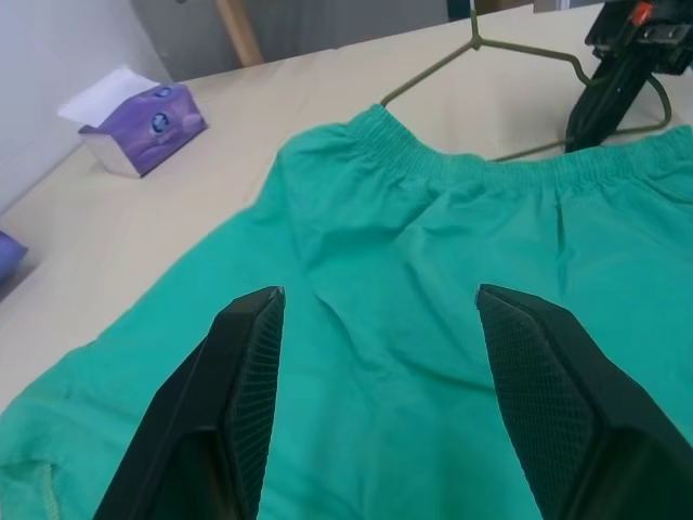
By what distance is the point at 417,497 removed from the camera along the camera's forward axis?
0.543ft

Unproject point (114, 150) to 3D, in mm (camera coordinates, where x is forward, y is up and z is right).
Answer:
(479, 128, -261)

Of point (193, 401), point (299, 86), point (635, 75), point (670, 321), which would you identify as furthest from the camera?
point (299, 86)

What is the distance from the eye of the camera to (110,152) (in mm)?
488

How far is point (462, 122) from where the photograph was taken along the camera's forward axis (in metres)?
0.389

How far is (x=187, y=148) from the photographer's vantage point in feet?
1.714

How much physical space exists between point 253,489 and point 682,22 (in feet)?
1.036

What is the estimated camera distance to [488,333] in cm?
9.9

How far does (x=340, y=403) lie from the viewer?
204 mm

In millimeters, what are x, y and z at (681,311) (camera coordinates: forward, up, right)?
(194, -22, 154)

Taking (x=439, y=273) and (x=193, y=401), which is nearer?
(x=193, y=401)

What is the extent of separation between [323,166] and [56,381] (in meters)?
0.221

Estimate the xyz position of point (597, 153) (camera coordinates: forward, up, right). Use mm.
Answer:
(274, 71, 163)

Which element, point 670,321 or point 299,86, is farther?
point 299,86

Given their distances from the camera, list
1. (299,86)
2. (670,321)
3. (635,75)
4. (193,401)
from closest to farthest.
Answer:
(193,401) → (670,321) → (635,75) → (299,86)

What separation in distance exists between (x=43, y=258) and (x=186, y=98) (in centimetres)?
24.4

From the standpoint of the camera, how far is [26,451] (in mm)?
224

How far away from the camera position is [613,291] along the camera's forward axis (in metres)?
0.206

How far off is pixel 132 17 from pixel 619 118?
31.37 inches

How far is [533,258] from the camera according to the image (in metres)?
0.229

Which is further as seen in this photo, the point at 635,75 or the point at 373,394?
the point at 635,75

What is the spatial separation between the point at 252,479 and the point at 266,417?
0.45 inches

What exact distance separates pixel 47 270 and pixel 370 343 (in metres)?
0.352
